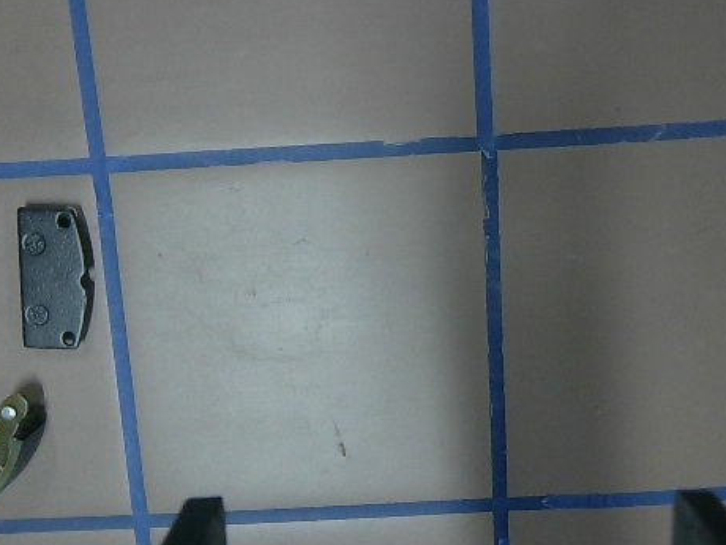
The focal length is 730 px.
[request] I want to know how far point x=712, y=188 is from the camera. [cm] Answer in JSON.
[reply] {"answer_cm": 44.3}
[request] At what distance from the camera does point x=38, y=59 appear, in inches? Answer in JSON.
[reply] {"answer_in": 17.5}
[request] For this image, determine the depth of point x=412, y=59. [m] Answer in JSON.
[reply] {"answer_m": 0.434}
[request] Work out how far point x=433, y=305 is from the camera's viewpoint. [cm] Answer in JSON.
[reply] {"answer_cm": 46.6}
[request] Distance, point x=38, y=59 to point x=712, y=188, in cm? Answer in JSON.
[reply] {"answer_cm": 41.8}
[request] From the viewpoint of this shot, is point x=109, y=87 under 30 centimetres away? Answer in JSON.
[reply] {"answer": false}
